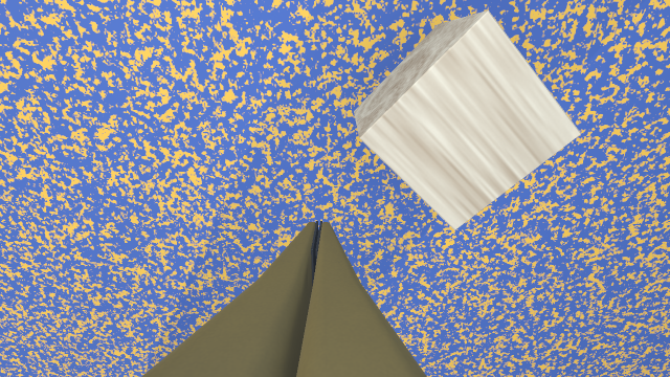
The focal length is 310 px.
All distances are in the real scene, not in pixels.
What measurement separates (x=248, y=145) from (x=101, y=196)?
0.307 ft

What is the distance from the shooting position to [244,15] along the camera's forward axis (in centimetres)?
13.9

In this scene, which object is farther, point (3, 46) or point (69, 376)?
point (69, 376)

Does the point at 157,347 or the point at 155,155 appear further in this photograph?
the point at 157,347

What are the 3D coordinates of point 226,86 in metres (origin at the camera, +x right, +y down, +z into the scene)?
(-0.053, -0.050, 0.152)

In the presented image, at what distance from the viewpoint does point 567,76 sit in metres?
0.147

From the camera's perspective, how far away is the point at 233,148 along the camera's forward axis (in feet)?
0.540

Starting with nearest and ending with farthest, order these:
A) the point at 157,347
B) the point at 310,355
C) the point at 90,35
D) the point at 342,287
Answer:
1. the point at 310,355
2. the point at 342,287
3. the point at 90,35
4. the point at 157,347

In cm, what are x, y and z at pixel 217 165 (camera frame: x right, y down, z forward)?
(-6.4, -1.2, 16.9)

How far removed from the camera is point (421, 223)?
181mm

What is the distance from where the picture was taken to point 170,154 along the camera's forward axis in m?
0.167

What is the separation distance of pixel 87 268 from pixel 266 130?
0.152 m

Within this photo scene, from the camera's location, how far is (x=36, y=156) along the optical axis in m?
0.169

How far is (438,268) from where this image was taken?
0.636ft

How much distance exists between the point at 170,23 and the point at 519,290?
24.6 cm

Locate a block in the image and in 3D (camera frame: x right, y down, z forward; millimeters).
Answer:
(463, 117), at (43, -24, 104)

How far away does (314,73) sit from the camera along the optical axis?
0.149 meters

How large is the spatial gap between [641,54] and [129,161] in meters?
0.258
